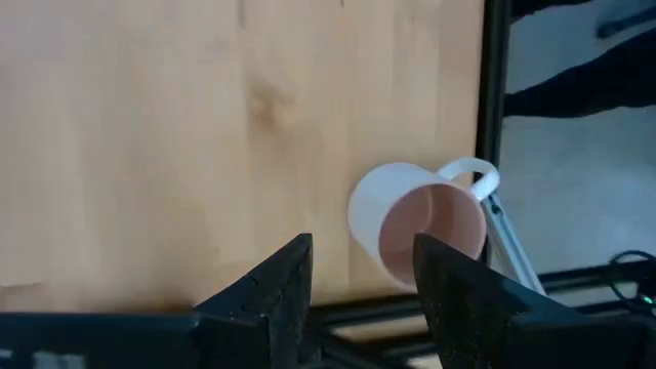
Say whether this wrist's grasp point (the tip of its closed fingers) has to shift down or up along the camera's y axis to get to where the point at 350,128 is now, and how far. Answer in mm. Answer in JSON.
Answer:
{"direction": "up", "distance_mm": 78}

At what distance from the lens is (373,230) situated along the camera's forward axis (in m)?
0.290

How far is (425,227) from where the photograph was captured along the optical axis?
0.351 meters

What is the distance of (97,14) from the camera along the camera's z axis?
26.9cm

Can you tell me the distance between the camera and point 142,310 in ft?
1.071

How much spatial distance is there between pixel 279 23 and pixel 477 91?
219 millimetres

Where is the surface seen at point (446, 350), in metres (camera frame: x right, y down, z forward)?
(0.029, 0.041, 0.082)

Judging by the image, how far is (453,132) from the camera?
36.2 centimetres

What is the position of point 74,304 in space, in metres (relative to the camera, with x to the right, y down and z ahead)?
(-0.244, 0.112, 0.312)

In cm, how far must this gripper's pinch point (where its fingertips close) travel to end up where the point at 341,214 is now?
24.3

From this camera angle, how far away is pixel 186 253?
0.325 metres

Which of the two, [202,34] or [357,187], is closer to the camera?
[202,34]

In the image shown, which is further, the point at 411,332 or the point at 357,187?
the point at 411,332

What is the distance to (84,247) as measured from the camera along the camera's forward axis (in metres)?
0.304

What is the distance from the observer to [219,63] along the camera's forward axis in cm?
29.7

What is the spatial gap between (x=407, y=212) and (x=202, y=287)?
0.224m

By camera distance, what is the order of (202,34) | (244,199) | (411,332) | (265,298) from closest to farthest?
(265,298) → (202,34) → (244,199) → (411,332)

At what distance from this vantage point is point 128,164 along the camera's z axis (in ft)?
0.976

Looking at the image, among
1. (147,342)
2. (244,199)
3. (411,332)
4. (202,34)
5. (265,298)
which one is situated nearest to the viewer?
(147,342)

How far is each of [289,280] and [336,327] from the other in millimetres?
318

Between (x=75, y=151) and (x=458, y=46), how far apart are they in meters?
0.378

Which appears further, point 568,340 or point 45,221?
point 45,221

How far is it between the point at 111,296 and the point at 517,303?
0.366m

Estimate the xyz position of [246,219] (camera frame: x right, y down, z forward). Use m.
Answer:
(-0.084, 0.032, 0.332)

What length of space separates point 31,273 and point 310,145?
0.919 feet

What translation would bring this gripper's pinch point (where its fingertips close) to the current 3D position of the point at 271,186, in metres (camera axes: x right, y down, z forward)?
(-0.069, -0.020, 0.220)

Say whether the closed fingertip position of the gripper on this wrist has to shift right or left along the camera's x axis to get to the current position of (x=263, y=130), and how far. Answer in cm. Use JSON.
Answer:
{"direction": "left", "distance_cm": 7.4}
